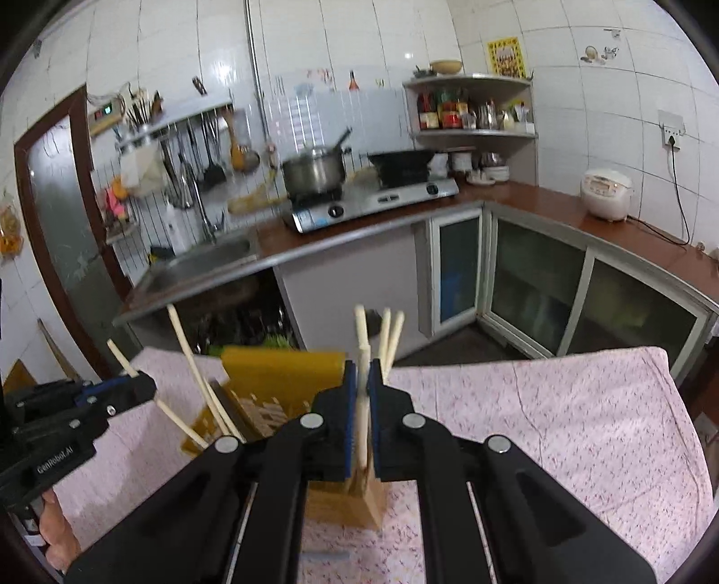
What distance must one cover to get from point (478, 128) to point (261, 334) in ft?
5.29

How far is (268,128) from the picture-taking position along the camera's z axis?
1089 millimetres

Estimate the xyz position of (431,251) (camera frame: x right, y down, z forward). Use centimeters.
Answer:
(28.6, -17.5, 108.5)

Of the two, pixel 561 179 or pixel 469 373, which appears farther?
pixel 561 179

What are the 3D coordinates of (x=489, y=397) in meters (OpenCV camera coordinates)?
(0.162, 0.129, 0.305)

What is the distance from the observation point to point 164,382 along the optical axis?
1.293 feet

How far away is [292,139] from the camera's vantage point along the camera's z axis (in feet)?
3.85

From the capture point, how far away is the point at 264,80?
0.98m

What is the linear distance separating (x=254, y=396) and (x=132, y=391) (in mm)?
114

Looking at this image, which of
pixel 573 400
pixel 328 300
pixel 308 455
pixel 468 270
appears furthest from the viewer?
pixel 468 270

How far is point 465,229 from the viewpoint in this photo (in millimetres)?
1118

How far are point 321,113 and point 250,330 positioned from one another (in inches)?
45.41

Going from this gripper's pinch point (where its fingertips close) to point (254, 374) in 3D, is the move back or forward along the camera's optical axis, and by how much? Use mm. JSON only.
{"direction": "forward", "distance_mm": 72}

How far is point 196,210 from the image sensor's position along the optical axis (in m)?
1.12

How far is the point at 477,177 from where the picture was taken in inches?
54.34

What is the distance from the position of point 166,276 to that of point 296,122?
0.93m

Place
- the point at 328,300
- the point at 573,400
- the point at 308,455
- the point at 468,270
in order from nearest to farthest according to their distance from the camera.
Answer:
1. the point at 308,455
2. the point at 573,400
3. the point at 328,300
4. the point at 468,270

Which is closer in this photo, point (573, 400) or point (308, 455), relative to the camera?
point (308, 455)

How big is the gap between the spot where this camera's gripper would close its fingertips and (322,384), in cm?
7.5

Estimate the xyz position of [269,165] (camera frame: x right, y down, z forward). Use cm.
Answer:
(-42.8, -61.4, 115.9)

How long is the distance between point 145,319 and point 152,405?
56.4 centimetres

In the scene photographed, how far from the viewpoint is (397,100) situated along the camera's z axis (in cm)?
130.0

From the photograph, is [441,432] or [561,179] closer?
[441,432]

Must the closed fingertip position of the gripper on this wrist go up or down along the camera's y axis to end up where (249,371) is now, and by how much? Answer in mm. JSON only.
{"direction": "down", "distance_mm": 24}

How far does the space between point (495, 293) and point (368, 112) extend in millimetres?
1176

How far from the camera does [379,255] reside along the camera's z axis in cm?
106.6

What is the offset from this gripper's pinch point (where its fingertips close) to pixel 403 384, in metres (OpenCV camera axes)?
(0.057, 0.083, 0.223)
